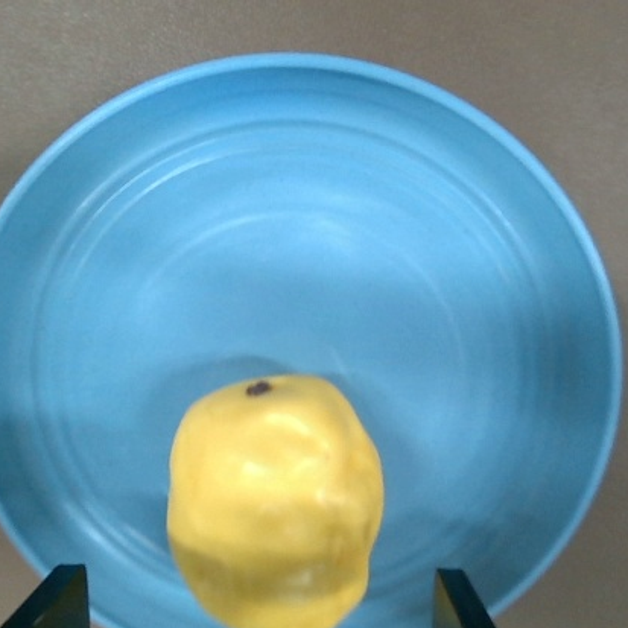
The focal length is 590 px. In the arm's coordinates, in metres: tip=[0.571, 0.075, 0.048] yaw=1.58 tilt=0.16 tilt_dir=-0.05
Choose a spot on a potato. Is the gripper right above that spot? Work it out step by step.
Potato: at (275, 511)
Going straight down, the gripper lands at: (266, 581)
Offset right in the image ~ 0.003 m
Offset up in the image ~ 0.024 m
Image right, in the arm's axes = (cos(yaw), sin(yaw)) = (cos(1.58), sin(1.58)) = (-0.009, 1.000)
Image up, in the arm's axes = (-sin(yaw), cos(yaw)) = (-1.000, -0.009)
Move = offset right * image right + offset up * image up = 0.003 * (-0.009, 1.000) + 0.024 * (-1.000, -0.009) = (-0.024, 0.003) m
Target = tip + move = (0.571, 0.075) + (-0.024, 0.003) = (0.547, 0.078) m
Distance to move = sqrt((-0.024)**2 + 0.003**2) = 0.024 m
Lined up (within 0.02 m)? 0.024 >= 0.02, so no
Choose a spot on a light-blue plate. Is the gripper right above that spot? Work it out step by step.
Light-blue plate: at (423, 227)
Going straight down, the gripper lands at: (266, 581)
Offset right in the image ~ 0.048 m
Offset up in the image ~ 0.094 m
Image right, in the arm's axes = (cos(yaw), sin(yaw)) = (cos(1.58), sin(1.58)) = (-0.009, 1.000)
Image up, in the arm's axes = (-sin(yaw), cos(yaw)) = (-1.000, -0.009)
Move = offset right * image right + offset up * image up = 0.048 * (-0.009, 1.000) + 0.094 * (-1.000, -0.009) = (-0.094, 0.047) m
Target = tip + move = (0.571, 0.075) + (-0.094, 0.047) = (0.477, 0.122) m
Distance to move = sqrt((-0.094)**2 + 0.047**2) = 0.105 m
Lined up (within 0.02 m)? 0.105 >= 0.02, so no
